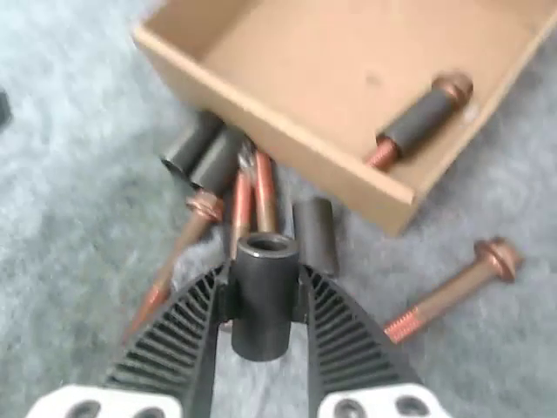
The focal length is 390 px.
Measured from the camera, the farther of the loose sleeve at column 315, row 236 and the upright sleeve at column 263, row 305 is the loose sleeve.
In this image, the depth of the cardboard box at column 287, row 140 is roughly 16.3 cm.
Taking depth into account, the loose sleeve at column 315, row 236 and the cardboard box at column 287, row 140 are 4.2 cm apart.
